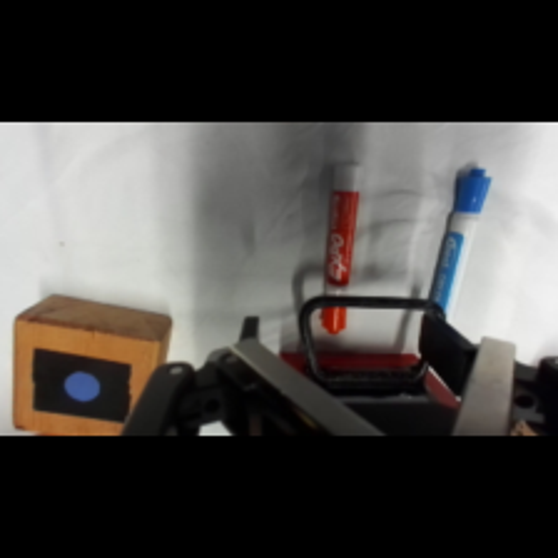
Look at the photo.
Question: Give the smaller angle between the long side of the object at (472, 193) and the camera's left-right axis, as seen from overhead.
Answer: 84°

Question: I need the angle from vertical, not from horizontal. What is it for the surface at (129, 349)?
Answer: 89°

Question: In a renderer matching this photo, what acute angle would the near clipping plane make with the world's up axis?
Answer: 73°

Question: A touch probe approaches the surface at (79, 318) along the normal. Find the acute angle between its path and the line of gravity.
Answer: 86°

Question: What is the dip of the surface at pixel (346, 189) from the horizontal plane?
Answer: 13°

